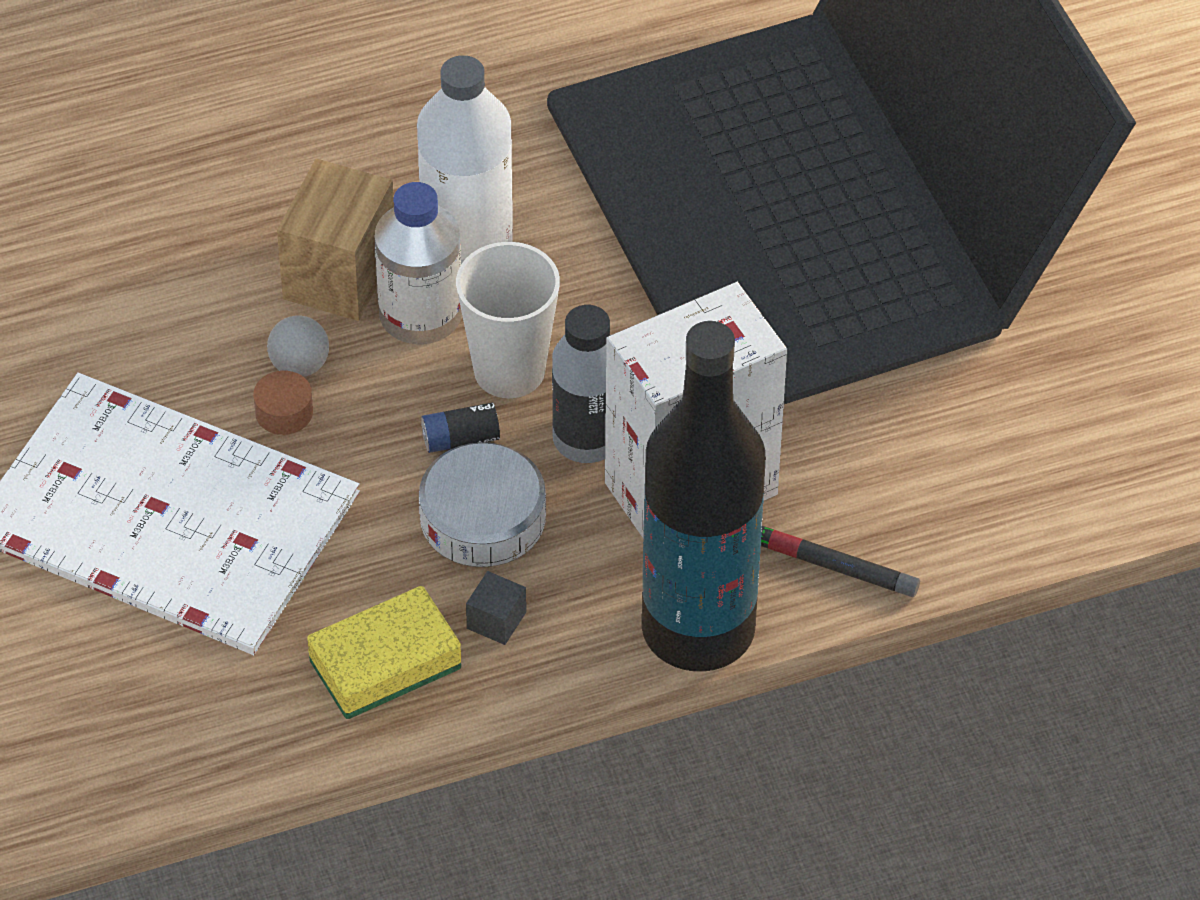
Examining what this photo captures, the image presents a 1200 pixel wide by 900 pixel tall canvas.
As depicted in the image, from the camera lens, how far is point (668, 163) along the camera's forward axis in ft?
10.011

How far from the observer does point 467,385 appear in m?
2.942

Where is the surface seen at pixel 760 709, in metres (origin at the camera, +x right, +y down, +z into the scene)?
(0.140, 0.226, 3.693)

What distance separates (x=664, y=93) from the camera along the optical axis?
121.76 inches

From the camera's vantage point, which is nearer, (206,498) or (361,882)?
(206,498)

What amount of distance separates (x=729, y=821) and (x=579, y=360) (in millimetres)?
892

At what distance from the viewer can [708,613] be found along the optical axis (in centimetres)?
274.4

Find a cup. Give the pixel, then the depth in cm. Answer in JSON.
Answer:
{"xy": [508, 315], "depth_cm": 294.1}

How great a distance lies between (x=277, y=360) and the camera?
2921mm

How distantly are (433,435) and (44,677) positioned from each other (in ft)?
1.029

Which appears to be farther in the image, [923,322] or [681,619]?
[923,322]

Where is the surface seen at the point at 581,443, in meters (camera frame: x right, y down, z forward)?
(-0.013, -0.004, 2.884)

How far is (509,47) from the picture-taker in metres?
3.136

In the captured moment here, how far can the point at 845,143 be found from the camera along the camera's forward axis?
10.052 feet

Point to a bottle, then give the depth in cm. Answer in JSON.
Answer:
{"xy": [581, 385], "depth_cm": 283.4}

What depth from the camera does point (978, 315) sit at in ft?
9.734

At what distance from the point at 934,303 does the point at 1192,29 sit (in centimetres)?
34.4

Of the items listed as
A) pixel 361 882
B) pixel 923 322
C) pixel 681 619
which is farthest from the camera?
pixel 361 882

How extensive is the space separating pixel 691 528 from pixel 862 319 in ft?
1.138
